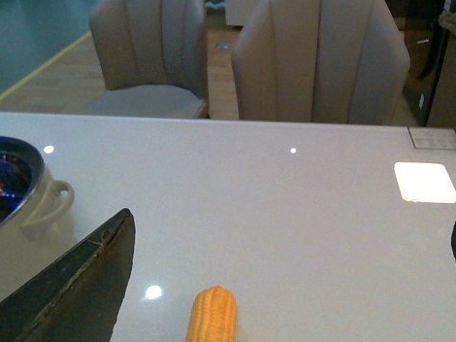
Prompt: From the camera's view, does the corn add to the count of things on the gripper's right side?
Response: No.

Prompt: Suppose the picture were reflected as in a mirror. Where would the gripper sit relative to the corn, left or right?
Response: Left.

